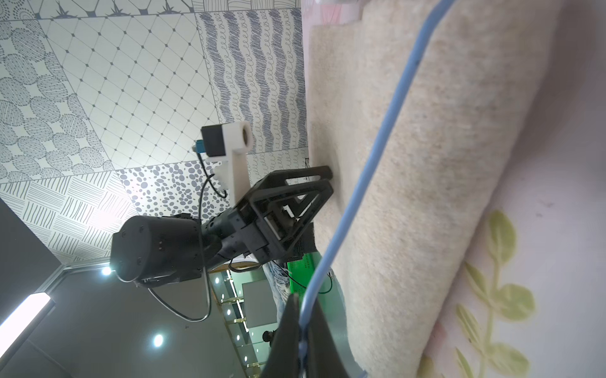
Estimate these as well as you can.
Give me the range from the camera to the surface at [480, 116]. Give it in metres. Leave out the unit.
0.081
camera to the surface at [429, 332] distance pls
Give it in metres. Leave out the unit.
0.159
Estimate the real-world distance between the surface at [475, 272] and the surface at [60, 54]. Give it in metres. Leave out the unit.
0.851
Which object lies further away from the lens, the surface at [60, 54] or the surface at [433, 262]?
surface at [60, 54]
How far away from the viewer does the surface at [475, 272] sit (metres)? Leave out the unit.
0.125
